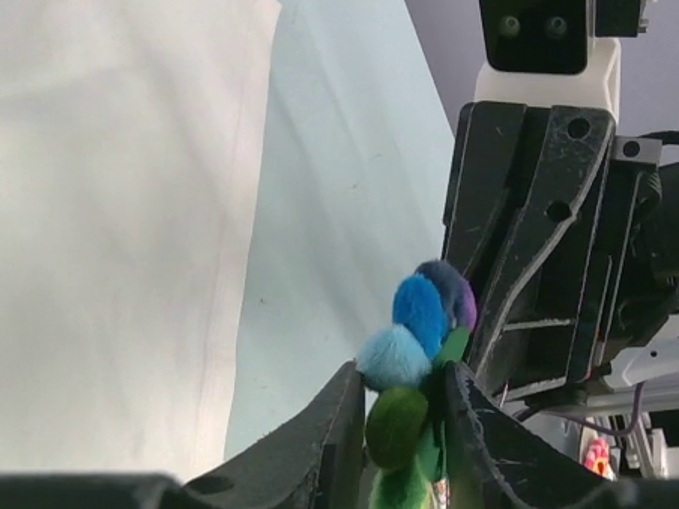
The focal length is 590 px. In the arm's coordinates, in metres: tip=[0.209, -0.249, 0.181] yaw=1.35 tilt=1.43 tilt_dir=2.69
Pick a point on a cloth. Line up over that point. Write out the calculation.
Cloth: pixel (98, 66)
Where the gripper would land: (28, 442)
Gap right in the picture ≈ -0.017 m, after correcting for the viewing angle (in raw pixels, the point is right of the landing spot)
Gap up in the picture ≈ 0.184 m
Picture right, in the arm's axes = (cos(yaw), sin(yaw)) = (cos(1.35), sin(1.35)) = (0.219, 0.976)
Picture up, in the arm's axes = (-sin(yaw), cos(yaw)) = (-0.976, 0.219)
Move = gap right × picture right + gap up × picture up = -0.017 × (0.219, 0.976) + 0.184 × (-0.976, 0.219) = (-0.183, 0.024) m
Goal = tip + move = (0.209, -0.249) + (-0.183, 0.024) = (0.026, -0.225) m
Distance to move = √((-0.183)² + 0.024²) = 0.185 m
Lined up before the move (within 0.02 m)? 0.185 ≥ 0.02, so no
